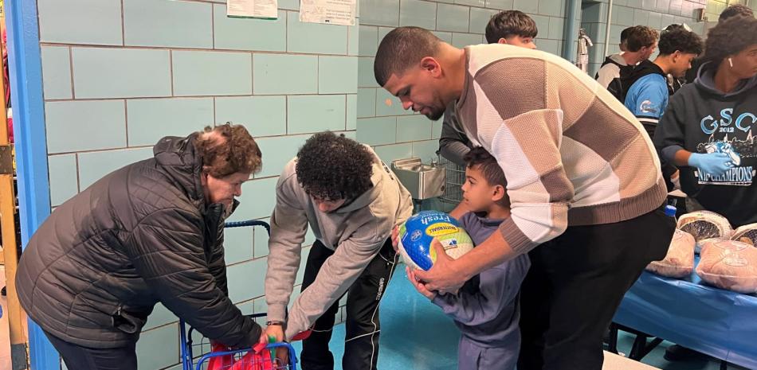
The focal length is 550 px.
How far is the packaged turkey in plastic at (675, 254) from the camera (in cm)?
196.9
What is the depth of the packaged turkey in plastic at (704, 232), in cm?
220.1
